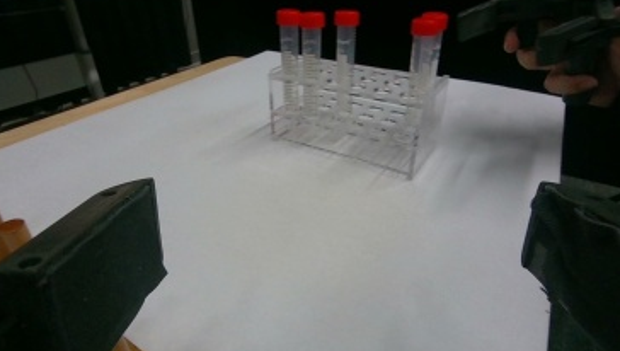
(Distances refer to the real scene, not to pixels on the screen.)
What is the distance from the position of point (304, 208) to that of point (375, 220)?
0.06m

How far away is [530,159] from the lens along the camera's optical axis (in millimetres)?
357

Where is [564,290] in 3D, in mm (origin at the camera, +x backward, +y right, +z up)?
(-77, 53, -24)

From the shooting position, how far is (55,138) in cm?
40.2

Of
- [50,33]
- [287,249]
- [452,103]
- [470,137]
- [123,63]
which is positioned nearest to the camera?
[287,249]

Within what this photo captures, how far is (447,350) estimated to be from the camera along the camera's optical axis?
0.19 m

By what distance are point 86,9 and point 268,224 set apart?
2280 millimetres

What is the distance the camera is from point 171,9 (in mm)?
2423

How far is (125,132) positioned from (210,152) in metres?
0.12

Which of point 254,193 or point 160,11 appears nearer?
point 254,193

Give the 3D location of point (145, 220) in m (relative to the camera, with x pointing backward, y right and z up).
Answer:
(-0.075, -0.033, -0.009)

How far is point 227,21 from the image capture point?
1.48 m

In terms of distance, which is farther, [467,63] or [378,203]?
[467,63]

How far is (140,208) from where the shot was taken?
7.3cm

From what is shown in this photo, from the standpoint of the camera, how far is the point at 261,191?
1.036ft

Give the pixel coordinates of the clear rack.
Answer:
(355, 116)

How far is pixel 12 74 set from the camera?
4.774ft

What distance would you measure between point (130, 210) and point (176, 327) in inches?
6.27
